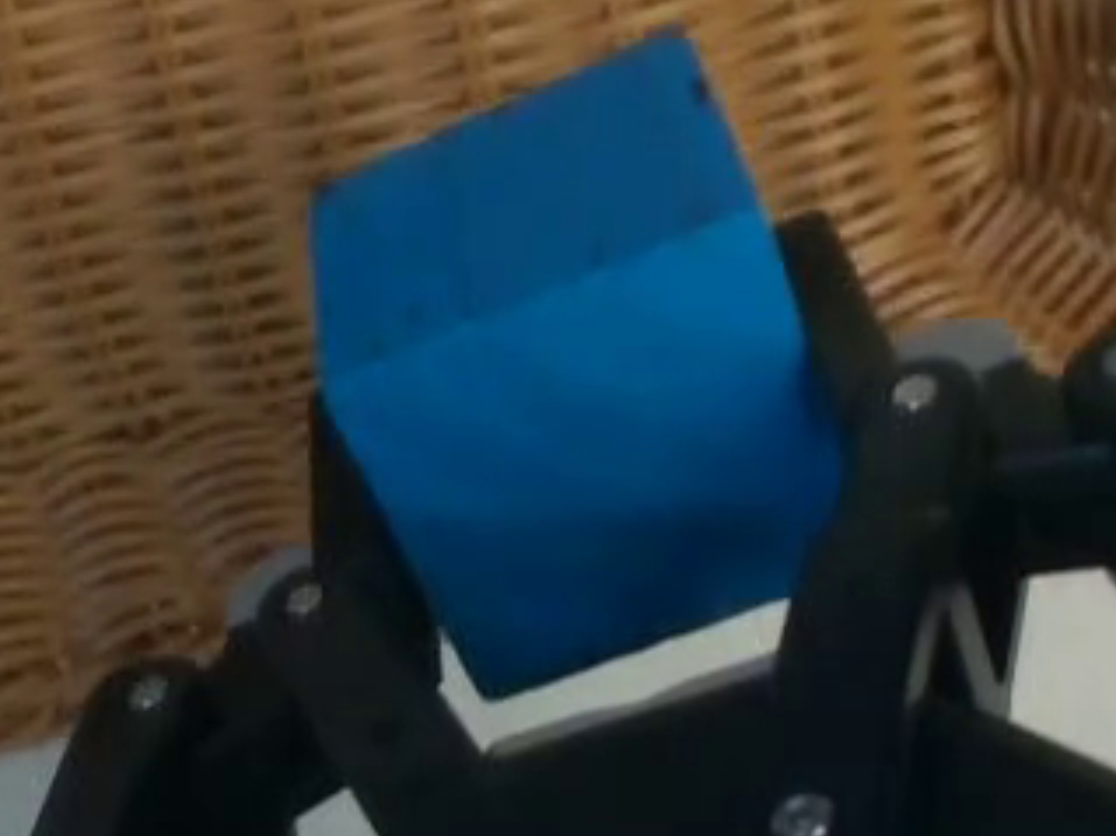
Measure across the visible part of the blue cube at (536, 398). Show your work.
Actual span ~ 4.2 cm
Edges: (362, 475), (788, 288)
Span in pixels = sqrt((788 - 362)**2 + (475 - 288)**2) = 465 px
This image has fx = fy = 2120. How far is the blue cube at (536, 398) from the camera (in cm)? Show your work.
Depth = focal length * actual span / span in pixels = 2120 * 4.2 / 465 = 19.1 cm
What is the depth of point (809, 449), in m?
0.197
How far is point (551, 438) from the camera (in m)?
0.199
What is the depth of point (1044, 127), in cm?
35.9
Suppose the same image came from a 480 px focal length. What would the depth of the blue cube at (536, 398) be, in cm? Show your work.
Depth = focal length * actual span / span in pixels = 480 * 4.2 / 465 = 4.3 cm
